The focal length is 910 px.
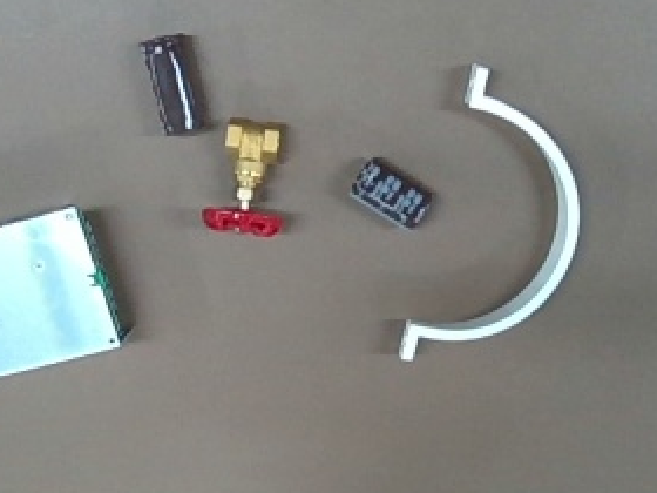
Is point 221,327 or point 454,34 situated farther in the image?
point 221,327

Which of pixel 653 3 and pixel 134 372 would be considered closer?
pixel 653 3

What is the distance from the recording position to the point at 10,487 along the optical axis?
2.180 ft

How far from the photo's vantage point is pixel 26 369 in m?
0.64

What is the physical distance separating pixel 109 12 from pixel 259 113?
0.387ft

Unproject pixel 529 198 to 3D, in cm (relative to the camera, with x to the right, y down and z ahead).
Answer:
(13.3, -3.2, 61.6)

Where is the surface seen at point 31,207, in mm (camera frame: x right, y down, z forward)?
(-205, -27, 616)

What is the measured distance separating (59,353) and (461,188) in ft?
0.95

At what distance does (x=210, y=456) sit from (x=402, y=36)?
0.33 metres

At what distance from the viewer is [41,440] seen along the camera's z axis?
65.6 cm

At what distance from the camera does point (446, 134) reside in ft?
1.99

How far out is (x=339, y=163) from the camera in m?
0.61

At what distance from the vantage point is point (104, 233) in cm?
62.1

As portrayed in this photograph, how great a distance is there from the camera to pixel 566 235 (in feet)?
1.96

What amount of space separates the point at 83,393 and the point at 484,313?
291mm

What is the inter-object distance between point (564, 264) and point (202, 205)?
242 millimetres

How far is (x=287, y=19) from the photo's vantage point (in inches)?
23.20

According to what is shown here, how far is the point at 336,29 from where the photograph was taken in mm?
591

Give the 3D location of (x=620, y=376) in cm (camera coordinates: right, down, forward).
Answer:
(20.3, 9.1, 64.4)

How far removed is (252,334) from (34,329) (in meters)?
0.15

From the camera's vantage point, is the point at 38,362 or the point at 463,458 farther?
the point at 463,458
